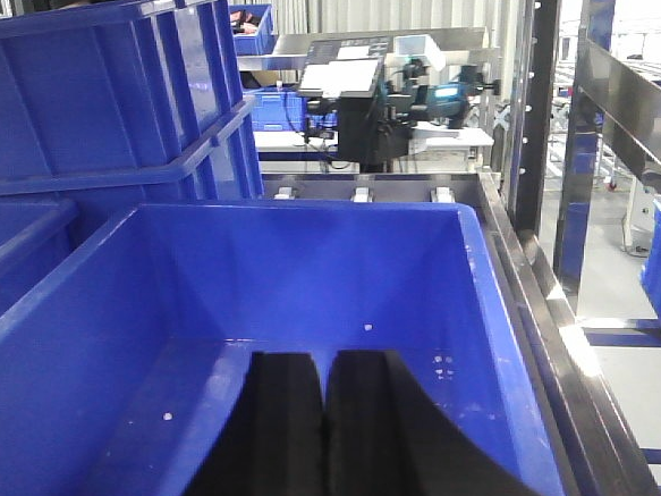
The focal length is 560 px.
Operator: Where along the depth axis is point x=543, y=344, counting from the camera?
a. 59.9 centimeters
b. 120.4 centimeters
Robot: a
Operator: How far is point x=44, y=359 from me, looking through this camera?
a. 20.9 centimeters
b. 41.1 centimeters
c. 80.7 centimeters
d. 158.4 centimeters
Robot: b
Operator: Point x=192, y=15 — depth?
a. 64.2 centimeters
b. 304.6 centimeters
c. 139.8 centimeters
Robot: a
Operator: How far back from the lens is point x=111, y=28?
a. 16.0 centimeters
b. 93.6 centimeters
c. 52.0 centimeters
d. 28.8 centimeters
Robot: c
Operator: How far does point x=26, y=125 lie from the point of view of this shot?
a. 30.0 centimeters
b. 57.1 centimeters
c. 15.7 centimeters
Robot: b
